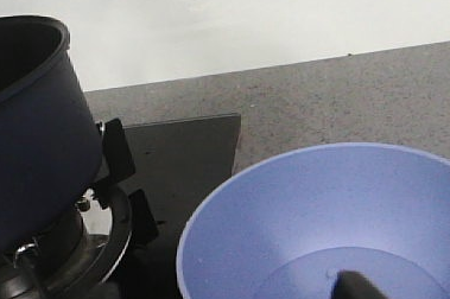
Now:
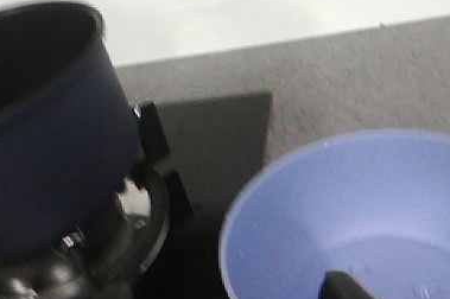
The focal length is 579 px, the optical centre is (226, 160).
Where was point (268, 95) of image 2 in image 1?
[237, 117]
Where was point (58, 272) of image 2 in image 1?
[12, 286]
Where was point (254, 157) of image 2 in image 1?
[220, 175]
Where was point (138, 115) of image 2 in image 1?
[102, 130]
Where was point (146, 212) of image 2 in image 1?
[108, 230]
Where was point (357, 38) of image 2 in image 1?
[326, 66]
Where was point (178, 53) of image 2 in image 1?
[150, 80]
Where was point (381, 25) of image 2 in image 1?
[349, 54]
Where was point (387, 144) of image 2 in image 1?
[349, 154]
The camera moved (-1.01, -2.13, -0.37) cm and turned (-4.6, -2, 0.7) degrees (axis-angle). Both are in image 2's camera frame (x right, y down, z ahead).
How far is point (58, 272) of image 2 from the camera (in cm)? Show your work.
In image 1: (12, 286)
Lens distortion: small
With the camera's turn undone = (12, 286) rotated by (4.6, 2, -0.7) degrees = (39, 239)
Disparity in y = 239 - 272 = -33 px
Pixels from centre = 239 - 160 = 79 px
Depth = (focal length · move down - pixels from centre · move ahead) / disparity = (579 · (-2.13) - 79 · (-0.37)) / (-33) = (-1233.27 - (-29.23)) / (-33) = -1204.04 / (-33) = 36.5 cm
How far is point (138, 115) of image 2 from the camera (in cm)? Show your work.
In image 1: (102, 130)
Lens distortion: small
With the camera's turn undone = (102, 130) rotated by (4.6, 2, -0.7) degrees = (122, 85)
Disparity in y = 85 - 115 = -30 px
Pixels from centre = 85 - 160 = -75 px
Depth = (focal length · move down - pixels from centre · move ahead) / disparity = (579 · (-2.13) - (-75) · (-0.37)) / (-30) = (-1233.27 - 27.75) / (-30) = -1261.02 / (-30) = 42.0 cm
